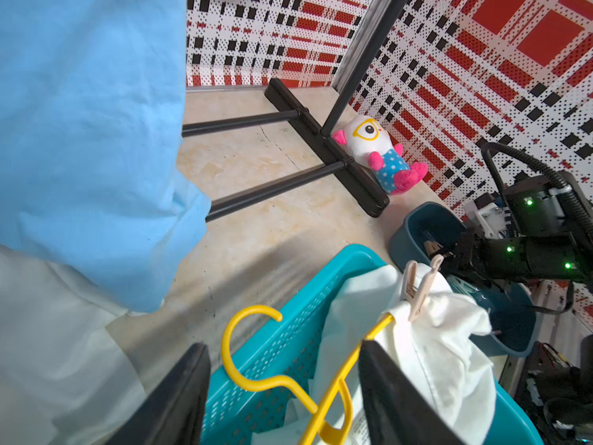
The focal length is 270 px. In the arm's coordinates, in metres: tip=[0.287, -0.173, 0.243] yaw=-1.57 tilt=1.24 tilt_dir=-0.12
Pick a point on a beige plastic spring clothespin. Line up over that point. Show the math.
Beige plastic spring clothespin: at (425, 285)
Where the gripper would land: (200, 428)
Gap right in the picture ~ 0.173 m
Gap up in the picture ~ 0.094 m
Picture right, in the arm's axes = (cos(yaw), sin(yaw)) = (cos(-1.57), sin(-1.57)) = (0.001, -1.000)
Picture up, in the arm's axes = (-sin(yaw), cos(yaw)) = (1.000, 0.001)
Move = gap right * picture right + gap up * picture up = 0.173 * (0.001, -1.000) + 0.094 * (1.000, 0.001) = (0.094, -0.173) m
New position = tip + move = (0.287, -0.173) + (0.094, -0.173) = (0.381, -0.346) m
Distance to move = sqrt(0.094**2 + (-0.173)**2) = 0.197 m
Already lined up (within 0.02 m)? 0.197 >= 0.02, so no
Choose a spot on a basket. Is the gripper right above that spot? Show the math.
Basket: at (264, 351)
Where the gripper would land: (200, 428)
Gap right in the picture ~ 0.033 m
Gap up in the picture ~ 0.041 m
Picture right, in the arm's axes = (cos(yaw), sin(yaw)) = (cos(-1.57), sin(-1.57)) = (0.001, -1.000)
Picture up, in the arm's axes = (-sin(yaw), cos(yaw)) = (1.000, 0.001)
Move = gap right * picture right + gap up * picture up = 0.033 * (0.001, -1.000) + 0.041 * (1.000, 0.001) = (0.041, -0.033) m
New position = tip + move = (0.287, -0.173) + (0.041, -0.033) = (0.328, -0.206) m
Distance to move = sqrt(0.041**2 + (-0.033)**2) = 0.053 m
Lined up (within 0.02 m)? 0.053 >= 0.02, so no
